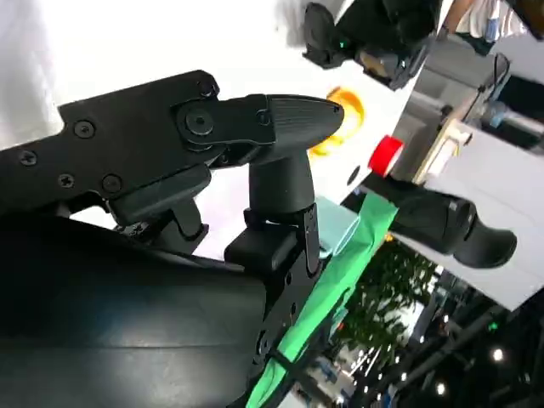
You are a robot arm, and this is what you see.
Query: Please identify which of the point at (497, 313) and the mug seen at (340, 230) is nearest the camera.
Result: the mug seen at (340, 230)
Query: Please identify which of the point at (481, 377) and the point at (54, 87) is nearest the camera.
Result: the point at (54, 87)
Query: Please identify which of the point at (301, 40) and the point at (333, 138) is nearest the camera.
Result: the point at (301, 40)
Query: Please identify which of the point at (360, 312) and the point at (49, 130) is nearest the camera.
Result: the point at (49, 130)
